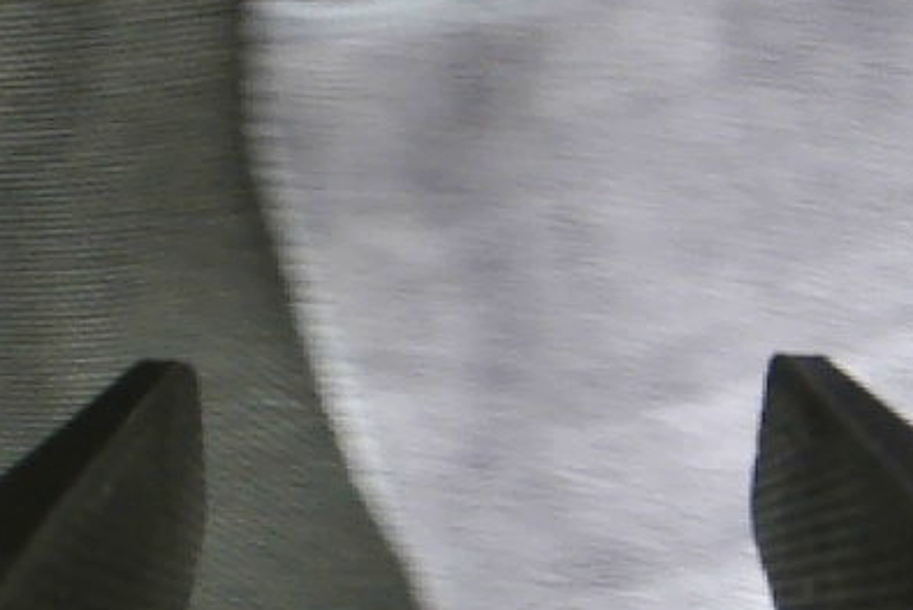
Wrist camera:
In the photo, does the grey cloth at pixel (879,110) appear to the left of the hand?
No.
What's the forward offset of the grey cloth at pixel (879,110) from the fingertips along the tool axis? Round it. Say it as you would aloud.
Seven centimetres.
